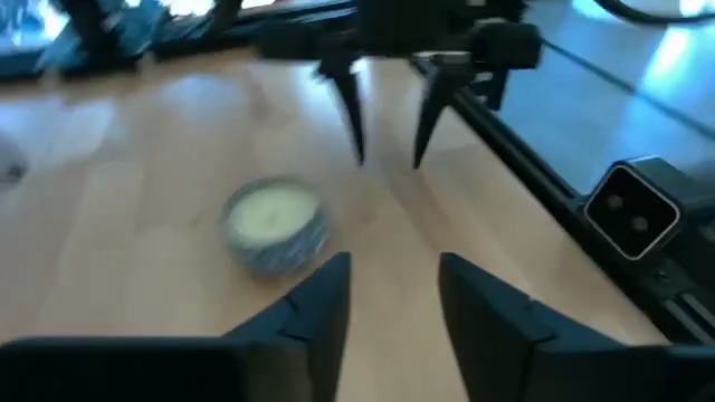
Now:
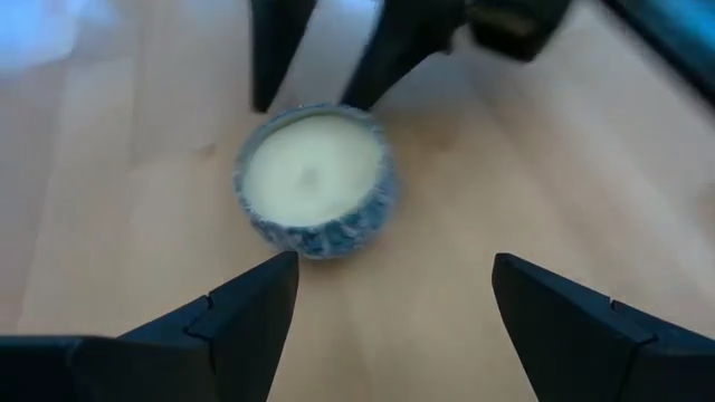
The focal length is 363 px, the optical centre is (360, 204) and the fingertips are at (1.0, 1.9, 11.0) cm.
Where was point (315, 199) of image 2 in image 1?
[277, 229]
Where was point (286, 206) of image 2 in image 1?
[259, 233]
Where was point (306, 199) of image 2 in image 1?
[271, 229]
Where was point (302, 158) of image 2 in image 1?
[267, 207]
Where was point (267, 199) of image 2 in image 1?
[247, 229]
